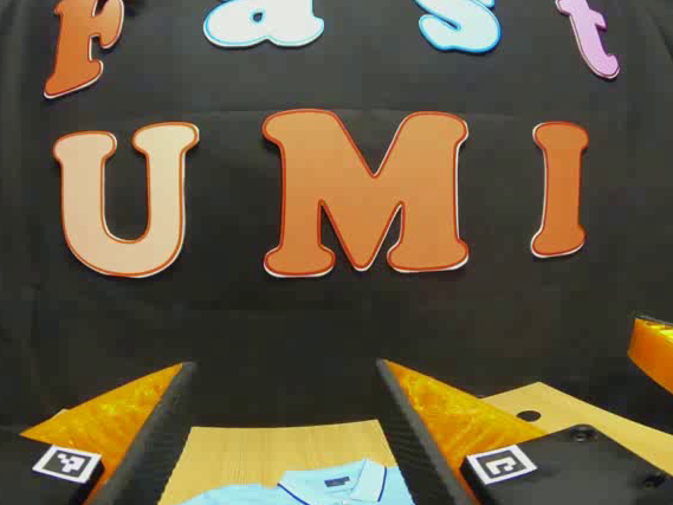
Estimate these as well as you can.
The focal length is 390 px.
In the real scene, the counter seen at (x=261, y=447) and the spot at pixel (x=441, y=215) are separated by 24 inches, point to point.
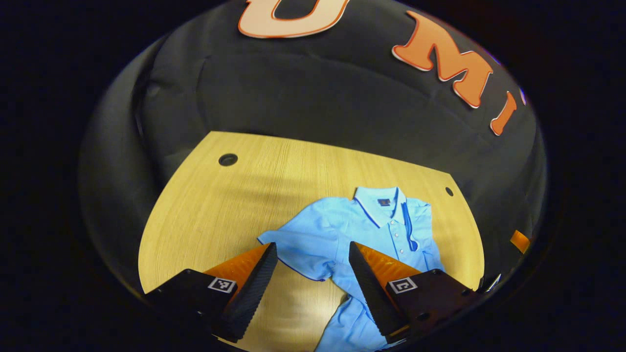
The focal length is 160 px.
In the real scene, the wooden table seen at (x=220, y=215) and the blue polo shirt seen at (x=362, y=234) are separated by 12 inches, point to point.
